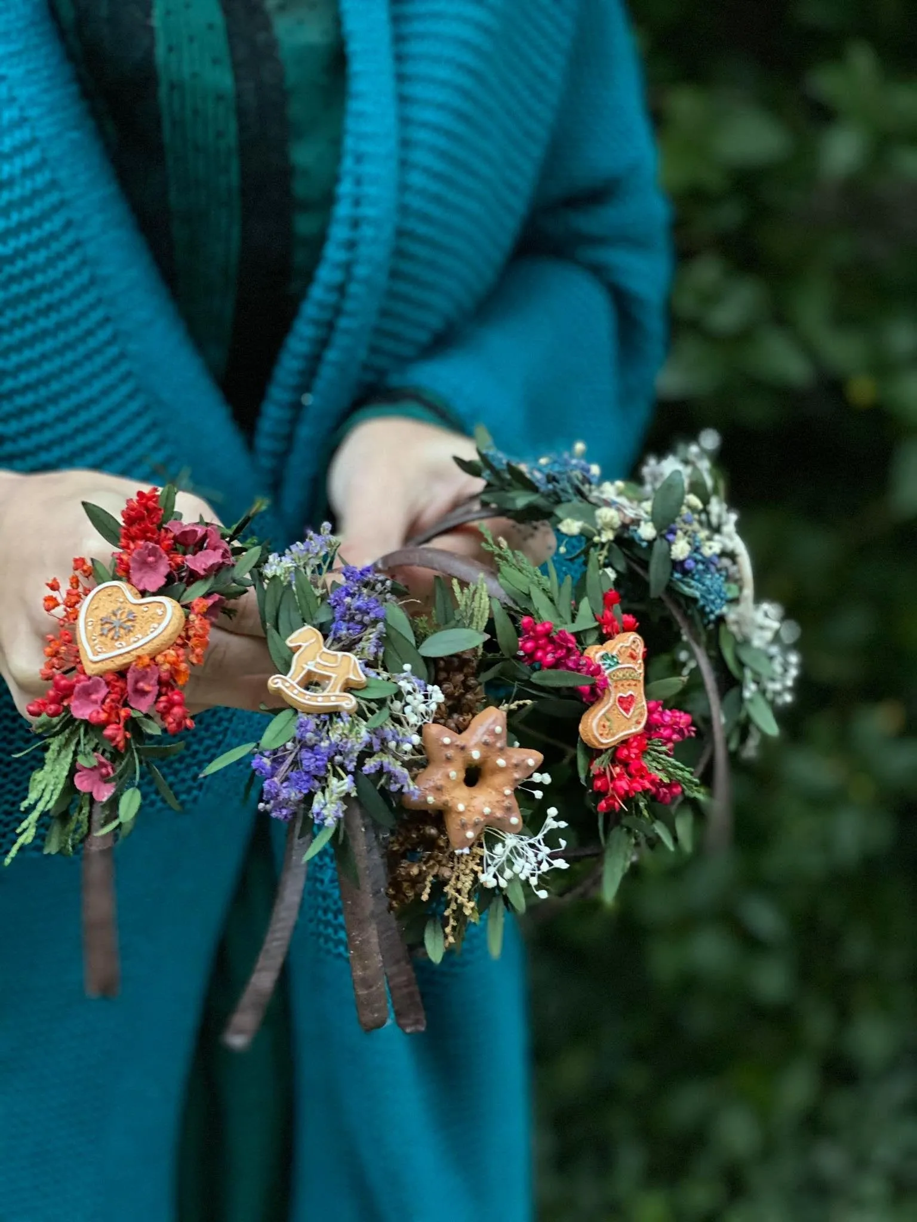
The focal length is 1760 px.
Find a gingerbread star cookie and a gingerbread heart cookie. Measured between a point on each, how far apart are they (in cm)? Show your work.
Gingerbread star cookie: at (473, 777), depth ~ 89.2 cm
Gingerbread heart cookie: at (125, 627), depth ~ 84.0 cm
Difference across the image ~ 18.4 cm
Depth difference = 89.2 - 84.0 = 5.2 cm
Straight-line distance = sqrt(difference across the image**2 + depth difference**2) = sqrt(18.4**2 + 5.2**2) = 19.1 cm
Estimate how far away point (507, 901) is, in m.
0.912
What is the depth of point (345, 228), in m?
1.110
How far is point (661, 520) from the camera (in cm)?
100.0
